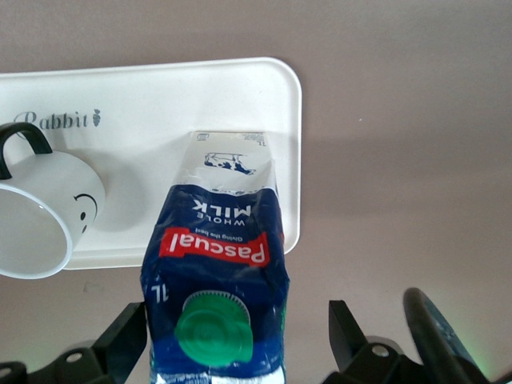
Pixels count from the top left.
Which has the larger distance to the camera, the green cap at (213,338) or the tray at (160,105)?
tray
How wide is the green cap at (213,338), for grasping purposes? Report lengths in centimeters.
3.2
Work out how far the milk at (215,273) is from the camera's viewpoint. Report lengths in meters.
0.131
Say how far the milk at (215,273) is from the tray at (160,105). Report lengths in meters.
0.211
